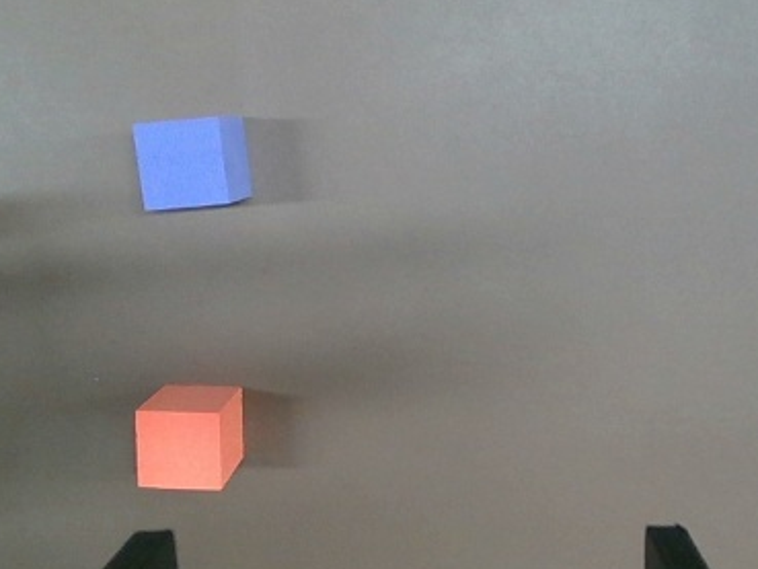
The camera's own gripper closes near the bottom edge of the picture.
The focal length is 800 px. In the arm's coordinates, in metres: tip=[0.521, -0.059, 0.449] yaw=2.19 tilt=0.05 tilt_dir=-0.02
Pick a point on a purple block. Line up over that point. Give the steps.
Purple block: pixel (192, 163)
Where the gripper would land: (461, 242)
Offset right in the picture ≈ -0.179 m
Offset up in the picture ≈ 0.066 m
Picture right, in the arm's axes = (cos(yaw), sin(yaw)) = (cos(2.19), sin(2.19)) = (-0.580, 0.814)
Picture up, in the arm's axes = (-sin(yaw), cos(yaw)) = (-0.814, -0.580)
Move = offset right × picture right + offset up × picture up = -0.179 × (-0.580, 0.814) + 0.066 × (-0.814, -0.580) = (0.050, -0.184) m
Target = tip + move = (0.521, -0.059) + (0.050, -0.184) = (0.571, -0.243) m
Length of the move = √(0.050² + (-0.184)²) = 0.191 m
Already lined up (within 0.02 m)? 0.191 ≥ 0.02, so no
